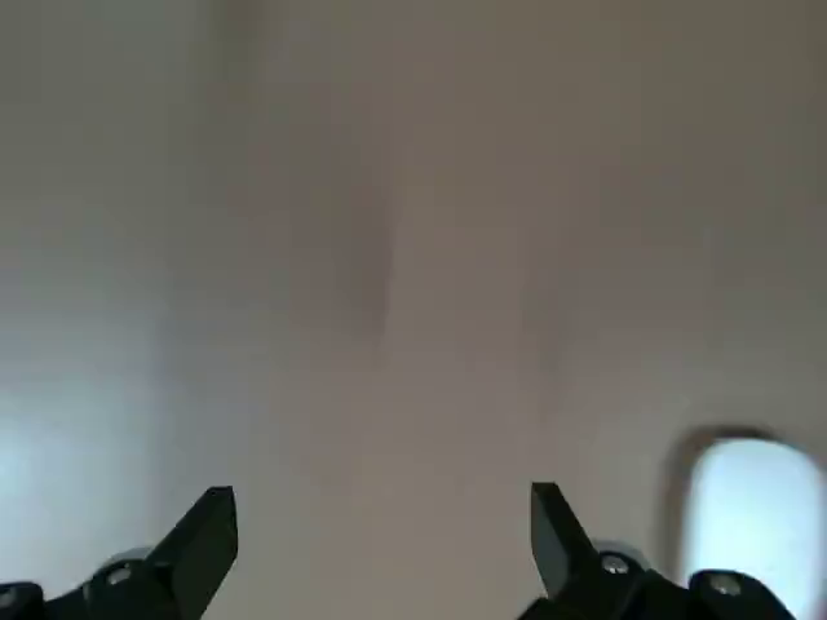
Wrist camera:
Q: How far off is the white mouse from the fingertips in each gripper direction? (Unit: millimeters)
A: right by 175, down by 56, forward by 83
